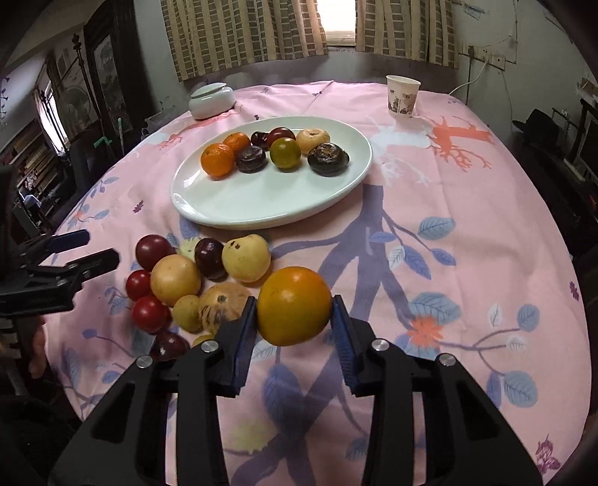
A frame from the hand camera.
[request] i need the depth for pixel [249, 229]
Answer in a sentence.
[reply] The depth is 20.1 cm.
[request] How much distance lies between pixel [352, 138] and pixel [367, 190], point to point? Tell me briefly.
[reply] Somewhere around 9.4 cm.
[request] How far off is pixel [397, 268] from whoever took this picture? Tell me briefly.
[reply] Approximately 17.3 cm.
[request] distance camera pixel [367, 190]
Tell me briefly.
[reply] Depth: 23.9 cm.
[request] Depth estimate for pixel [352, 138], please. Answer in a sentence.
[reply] I'd say 28.1 cm.
